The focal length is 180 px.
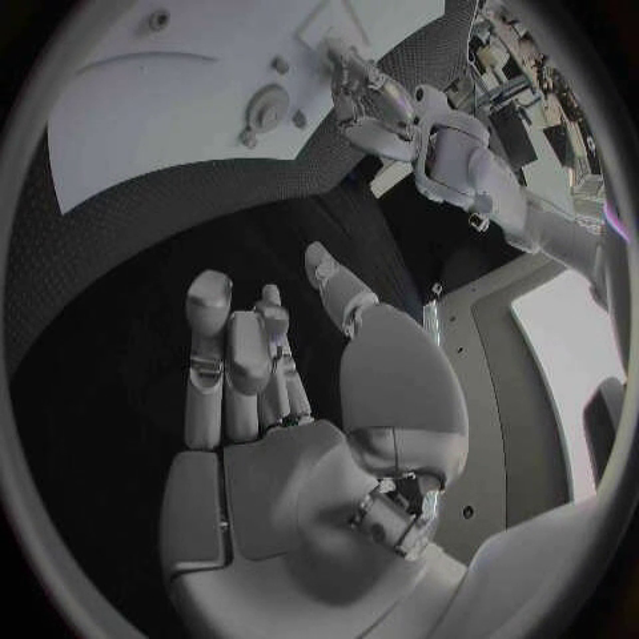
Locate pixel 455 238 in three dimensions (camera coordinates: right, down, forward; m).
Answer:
(2.074, -0.933, 2.044)

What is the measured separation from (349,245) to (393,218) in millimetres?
1422

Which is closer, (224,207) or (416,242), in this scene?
(224,207)

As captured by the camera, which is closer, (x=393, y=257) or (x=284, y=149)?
(x=284, y=149)

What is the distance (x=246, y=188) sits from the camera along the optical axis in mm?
306

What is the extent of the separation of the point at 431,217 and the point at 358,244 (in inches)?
58.89

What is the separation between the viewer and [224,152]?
18.7 cm

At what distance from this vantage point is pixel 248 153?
8.77 inches

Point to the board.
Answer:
[132,120]

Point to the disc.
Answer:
(272, 105)

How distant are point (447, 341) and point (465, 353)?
314mm

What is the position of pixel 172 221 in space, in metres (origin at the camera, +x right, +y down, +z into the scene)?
(-0.223, -0.122, 0.213)

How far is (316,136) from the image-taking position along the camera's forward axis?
30.0cm

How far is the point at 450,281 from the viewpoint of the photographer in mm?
2339

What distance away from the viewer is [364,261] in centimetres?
159.8

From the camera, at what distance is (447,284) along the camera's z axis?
2.375m

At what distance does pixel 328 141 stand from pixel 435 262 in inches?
107.62

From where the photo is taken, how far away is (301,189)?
504 mm

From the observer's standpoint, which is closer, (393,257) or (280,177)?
(280,177)
